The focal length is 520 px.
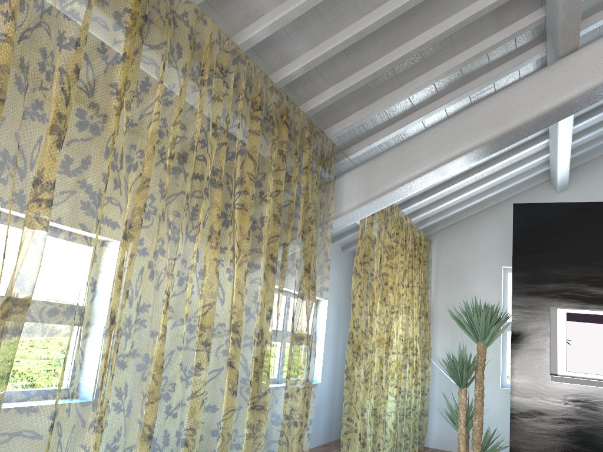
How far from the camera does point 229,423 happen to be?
9.20 meters

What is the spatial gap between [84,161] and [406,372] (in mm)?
13633

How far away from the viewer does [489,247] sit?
662 cm

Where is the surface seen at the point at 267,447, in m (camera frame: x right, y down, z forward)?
(-0.46, 2.97, 6.99)

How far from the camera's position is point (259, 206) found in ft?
27.0

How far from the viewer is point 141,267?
6.79m

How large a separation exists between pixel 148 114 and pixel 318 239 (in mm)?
3312

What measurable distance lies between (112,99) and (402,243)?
477 inches

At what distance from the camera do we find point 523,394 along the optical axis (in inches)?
181

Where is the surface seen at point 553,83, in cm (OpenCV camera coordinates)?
(171, -97, 353)

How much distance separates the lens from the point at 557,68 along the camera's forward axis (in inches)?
140

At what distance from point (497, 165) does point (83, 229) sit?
5093 millimetres

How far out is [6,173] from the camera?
6.57 metres

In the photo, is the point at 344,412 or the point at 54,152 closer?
the point at 54,152

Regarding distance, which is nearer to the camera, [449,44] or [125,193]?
[449,44]

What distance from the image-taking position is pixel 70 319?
6.31 metres

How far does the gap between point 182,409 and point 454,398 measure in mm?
4078

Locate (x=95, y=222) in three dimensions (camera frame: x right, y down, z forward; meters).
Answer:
(-2.33, -0.04, 5.92)

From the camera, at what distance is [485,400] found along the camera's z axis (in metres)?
6.23

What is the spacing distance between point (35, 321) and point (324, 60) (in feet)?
17.1

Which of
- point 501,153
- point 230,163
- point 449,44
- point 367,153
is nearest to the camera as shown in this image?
point 449,44

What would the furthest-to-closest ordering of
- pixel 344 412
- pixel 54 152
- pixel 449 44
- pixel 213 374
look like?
pixel 344 412 > pixel 54 152 > pixel 213 374 > pixel 449 44

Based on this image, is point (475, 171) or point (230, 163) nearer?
point (475, 171)
